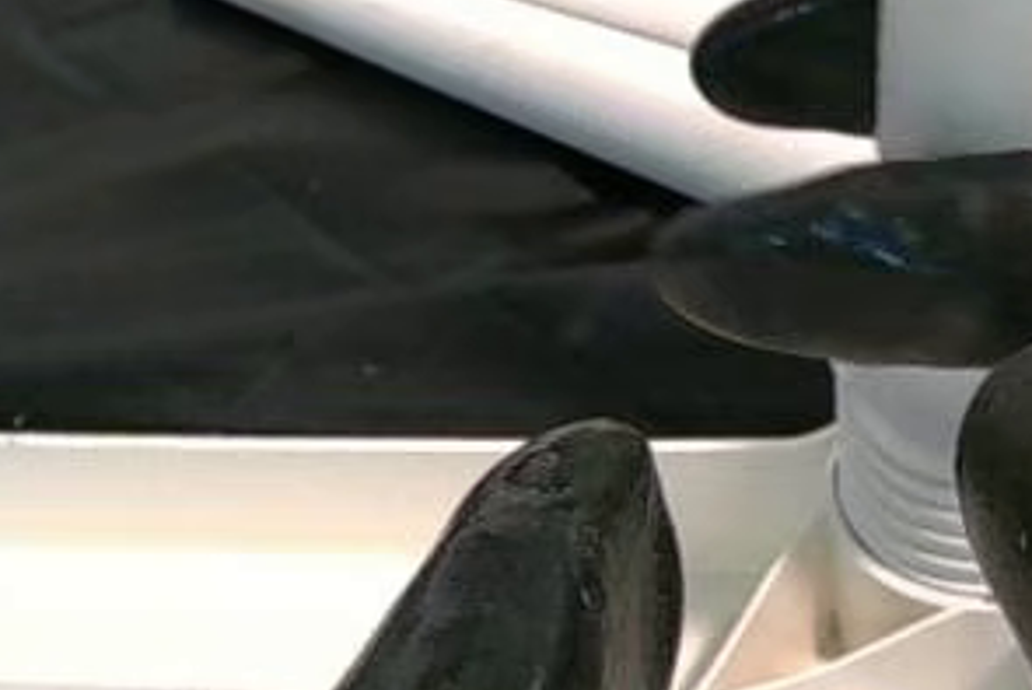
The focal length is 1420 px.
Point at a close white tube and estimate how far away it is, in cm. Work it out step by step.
Position in the image: (596, 89)
Opposite edges: (484, 111), (528, 4)
Size in pixels = √((528 − 484)² + (111 − 4)²) = 116 px
True size ≈ 2.9 cm
Depth = focal length × true size / size in pixels = 1420 × 2.9 / 116 = 35.5 cm
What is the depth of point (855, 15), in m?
0.22
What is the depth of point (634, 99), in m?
0.32
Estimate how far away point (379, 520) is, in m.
0.23
